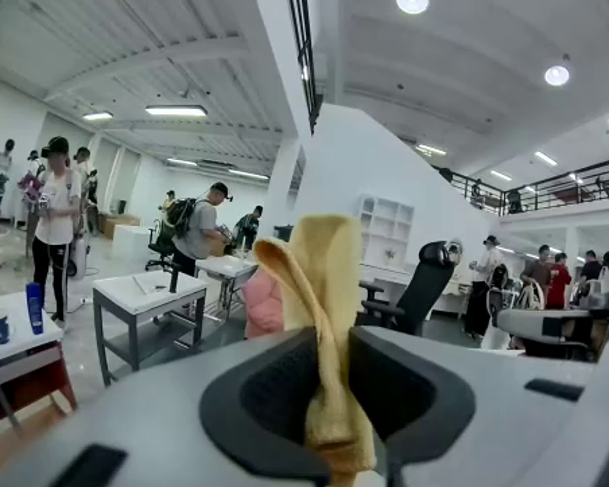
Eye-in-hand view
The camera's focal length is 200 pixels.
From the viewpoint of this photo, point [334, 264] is 0.115 metres away.
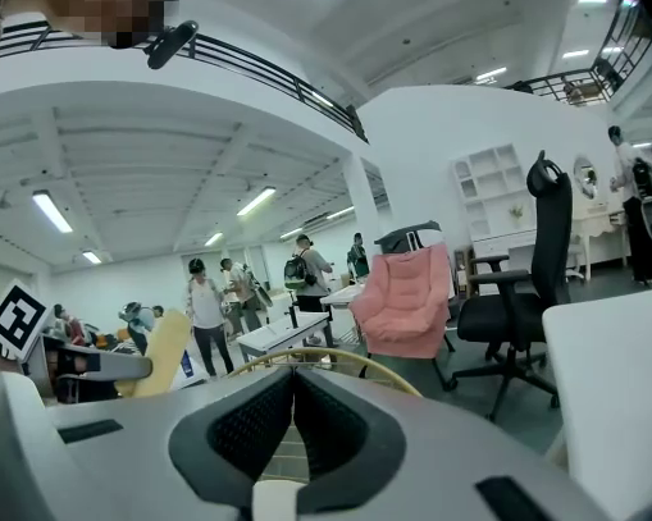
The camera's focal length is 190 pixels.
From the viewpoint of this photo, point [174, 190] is 2.329 metres away.
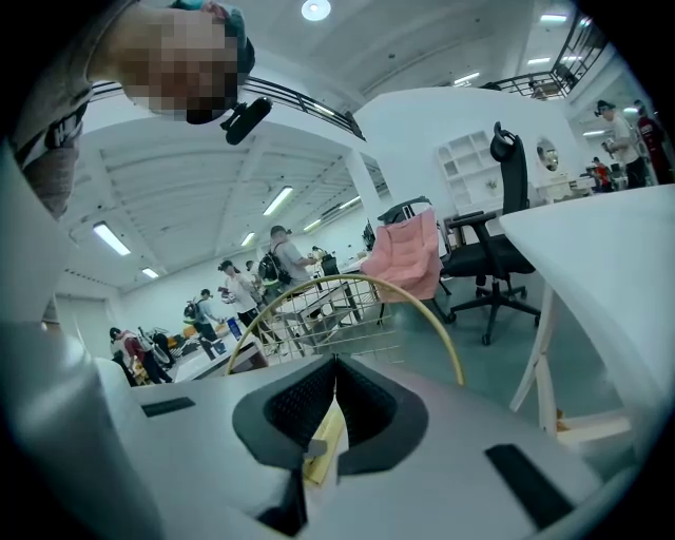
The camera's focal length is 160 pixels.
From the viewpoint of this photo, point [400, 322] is 1.356 metres away.
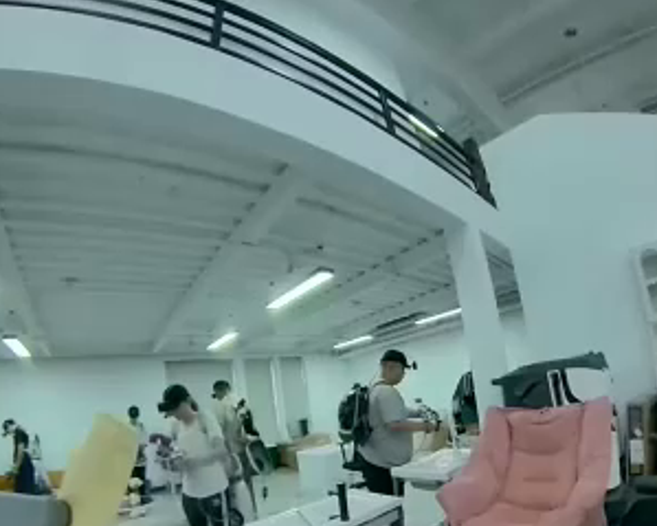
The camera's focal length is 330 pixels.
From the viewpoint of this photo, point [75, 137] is 1.659 metres away.
